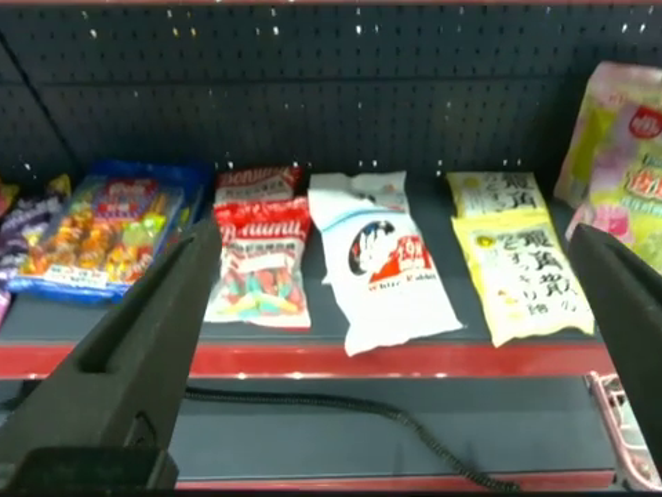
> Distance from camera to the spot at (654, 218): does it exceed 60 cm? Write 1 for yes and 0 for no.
0
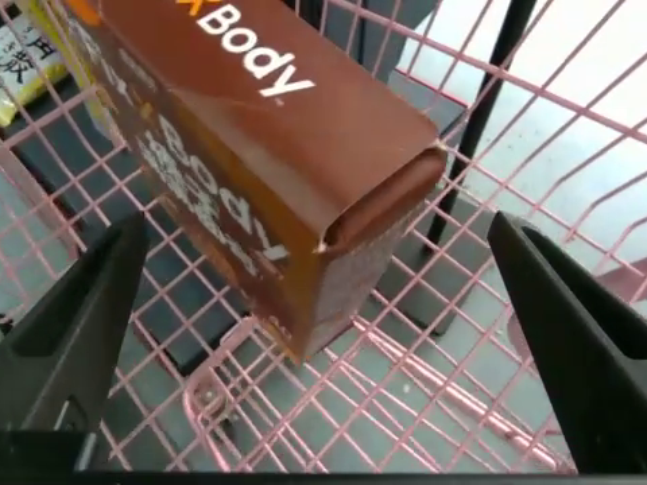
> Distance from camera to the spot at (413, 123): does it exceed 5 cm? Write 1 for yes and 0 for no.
1
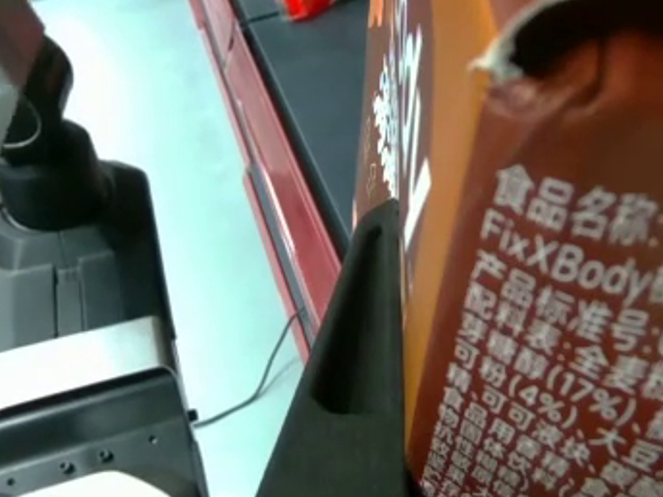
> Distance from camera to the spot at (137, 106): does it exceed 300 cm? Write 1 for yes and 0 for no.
0
